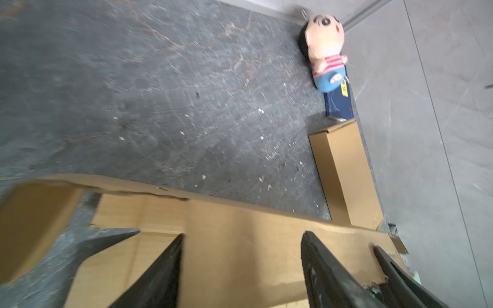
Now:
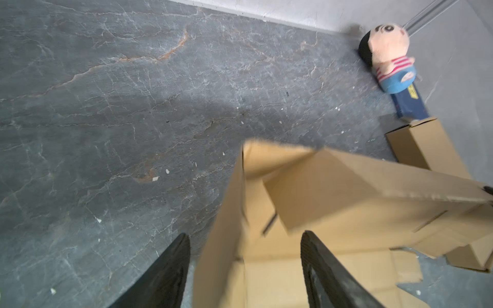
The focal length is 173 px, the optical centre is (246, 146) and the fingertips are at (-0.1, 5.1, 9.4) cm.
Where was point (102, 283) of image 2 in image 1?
out of view
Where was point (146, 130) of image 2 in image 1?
out of view
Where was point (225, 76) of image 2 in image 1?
[97, 71]
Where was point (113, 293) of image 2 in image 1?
out of view
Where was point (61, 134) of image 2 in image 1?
out of view
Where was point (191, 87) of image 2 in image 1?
[28, 90]
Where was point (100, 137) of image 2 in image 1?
out of view
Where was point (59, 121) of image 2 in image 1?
out of view
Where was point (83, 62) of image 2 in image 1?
out of view
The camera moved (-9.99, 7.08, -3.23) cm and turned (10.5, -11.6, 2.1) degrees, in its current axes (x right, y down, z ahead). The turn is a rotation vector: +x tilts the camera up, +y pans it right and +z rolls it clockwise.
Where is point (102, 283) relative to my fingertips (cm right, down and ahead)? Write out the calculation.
In image 1: out of view, so can't triangulate
Depth ≈ 15.3 cm
Right of the camera ≈ -12.7 cm
Down from the camera ≈ 11.4 cm
From the fingertips = (right, down, depth) − fingertips = (-12.7, 11.4, 15.3) − (-0.1, 5.1, 9.4) = (-12.6, 6.3, 5.9) cm
Between the fingers? no
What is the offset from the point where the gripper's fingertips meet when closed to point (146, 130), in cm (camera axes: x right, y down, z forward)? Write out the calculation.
In image 1: out of view, so can't triangulate
Depth ≈ 20.7 cm
Right of the camera ≈ -12.0 cm
Down from the camera ≈ -1.7 cm
From the fingertips = (right, down, depth) − fingertips = (-12.0, -1.7, 20.7) − (-0.1, 5.1, 9.4) = (-11.9, -6.8, 11.3) cm
Between the fingers? no
